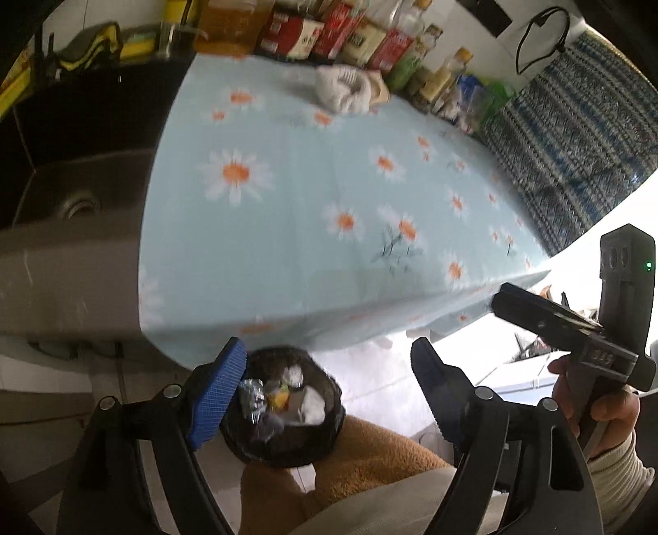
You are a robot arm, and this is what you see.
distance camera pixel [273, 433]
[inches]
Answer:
Somewhere near 18.3 in.
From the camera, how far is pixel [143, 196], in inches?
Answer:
Roughly 5.7 in from the viewpoint.
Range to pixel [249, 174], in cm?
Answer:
Roughly 19.6 cm from the viewpoint.
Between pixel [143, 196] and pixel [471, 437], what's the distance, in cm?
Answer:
Roughly 22.6 cm in a straight line.
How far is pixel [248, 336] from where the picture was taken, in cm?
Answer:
About 20.5 cm.
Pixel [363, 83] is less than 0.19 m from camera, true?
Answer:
no
